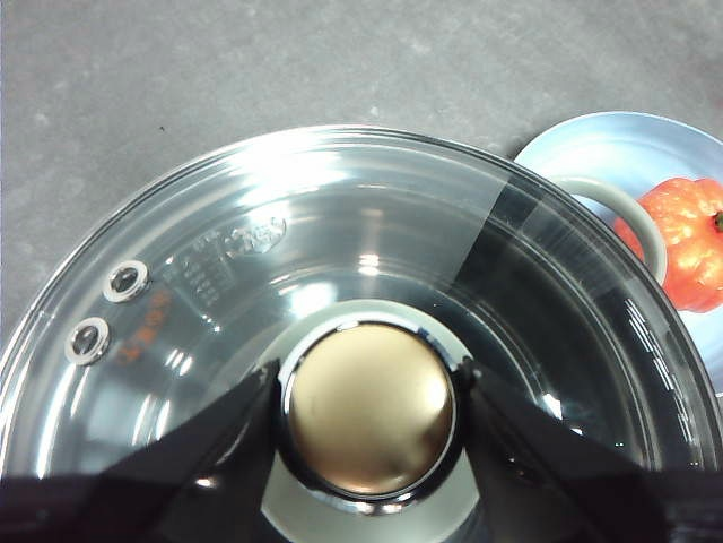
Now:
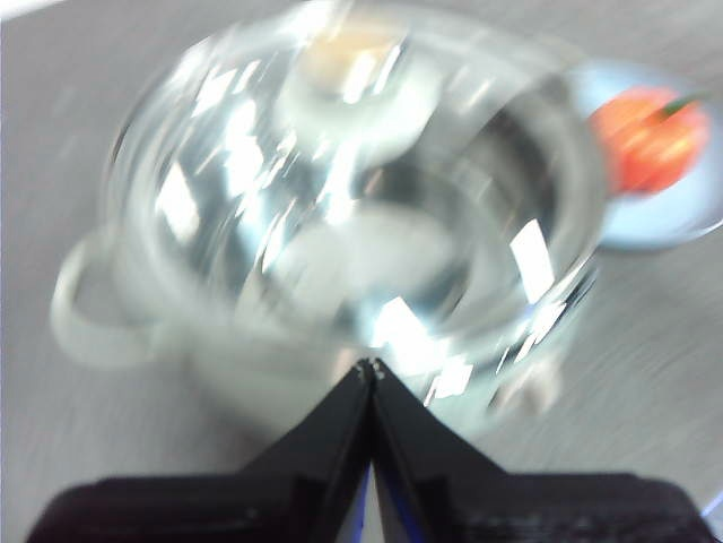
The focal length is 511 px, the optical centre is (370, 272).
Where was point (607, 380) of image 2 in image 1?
out of view
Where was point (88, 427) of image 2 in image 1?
out of view
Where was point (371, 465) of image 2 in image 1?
on the gripper
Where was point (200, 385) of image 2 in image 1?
out of view
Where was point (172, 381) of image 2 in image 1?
out of view
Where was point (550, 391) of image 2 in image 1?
out of view
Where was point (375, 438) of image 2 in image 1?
on the gripper
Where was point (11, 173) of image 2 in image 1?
out of view
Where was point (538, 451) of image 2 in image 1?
out of view
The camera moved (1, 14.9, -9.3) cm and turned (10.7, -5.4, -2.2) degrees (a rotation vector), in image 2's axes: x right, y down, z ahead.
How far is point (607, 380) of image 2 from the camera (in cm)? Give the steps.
Match in image 1: out of view, so can't triangulate
Depth ~ 32.2 cm
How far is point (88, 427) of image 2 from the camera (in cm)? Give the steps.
Match in image 1: out of view, so can't triangulate
Depth ~ 31.9 cm
